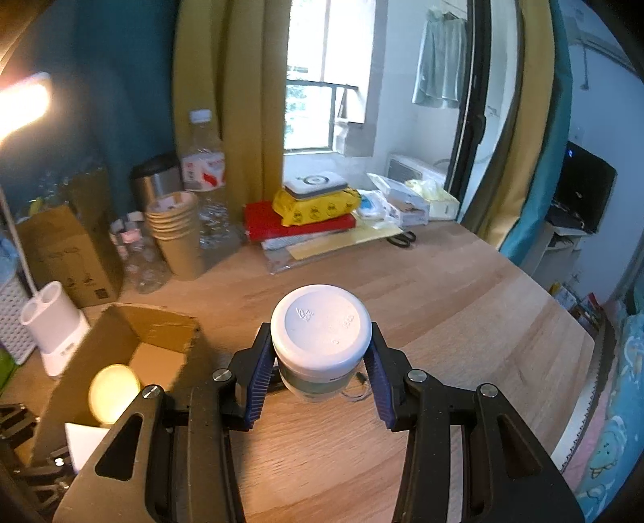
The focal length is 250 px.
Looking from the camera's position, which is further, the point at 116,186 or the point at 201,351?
the point at 116,186

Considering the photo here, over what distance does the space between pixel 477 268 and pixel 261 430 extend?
0.406 meters

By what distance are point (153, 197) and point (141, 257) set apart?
9.4 centimetres

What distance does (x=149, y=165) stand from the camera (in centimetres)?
27.7

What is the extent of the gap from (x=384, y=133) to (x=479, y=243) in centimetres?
205.3

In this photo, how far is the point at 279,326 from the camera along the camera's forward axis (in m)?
0.099

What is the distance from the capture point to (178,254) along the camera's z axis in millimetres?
297

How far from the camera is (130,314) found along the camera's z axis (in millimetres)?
204

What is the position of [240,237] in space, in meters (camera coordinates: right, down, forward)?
(-0.138, -0.046, 0.426)

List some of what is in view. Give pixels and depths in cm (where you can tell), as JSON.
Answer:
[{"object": "window", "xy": [322, 81]}, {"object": "white-lidded jar", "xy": [321, 330], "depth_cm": 9.9}]

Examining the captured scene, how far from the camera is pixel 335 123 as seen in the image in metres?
2.033

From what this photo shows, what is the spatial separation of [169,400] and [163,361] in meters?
0.203

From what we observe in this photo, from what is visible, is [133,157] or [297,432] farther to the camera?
[133,157]

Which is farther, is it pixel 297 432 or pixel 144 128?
pixel 144 128

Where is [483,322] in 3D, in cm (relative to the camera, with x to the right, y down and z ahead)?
(22.7, 8.2, 28.0)

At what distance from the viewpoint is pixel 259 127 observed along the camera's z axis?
0.359 meters

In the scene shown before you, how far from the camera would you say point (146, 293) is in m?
0.300

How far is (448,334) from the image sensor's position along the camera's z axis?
26.9 cm
